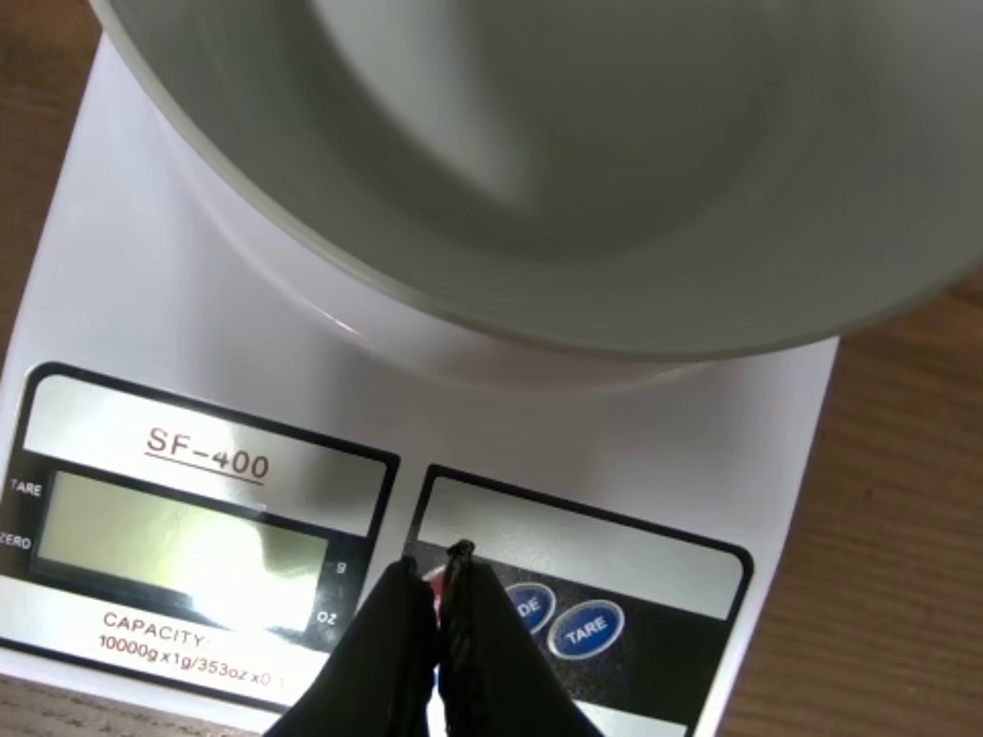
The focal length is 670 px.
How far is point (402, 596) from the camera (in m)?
0.082
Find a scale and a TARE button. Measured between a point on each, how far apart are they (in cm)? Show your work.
Scale: pixel (265, 432), depth ≈ 12.2 cm
TARE button: pixel (588, 625), depth ≈ 13.1 cm
Difference in the image plane ≈ 7.2 cm
Depth difference = 13.1 - 12.2 = 0.9 cm
Total distance = sqrt(difference in the image plane^2 + depth difference^2) = sqrt(7.2^2 + 0.9^2) = 7.3 cm
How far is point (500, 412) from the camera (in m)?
0.125
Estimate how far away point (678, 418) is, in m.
0.128
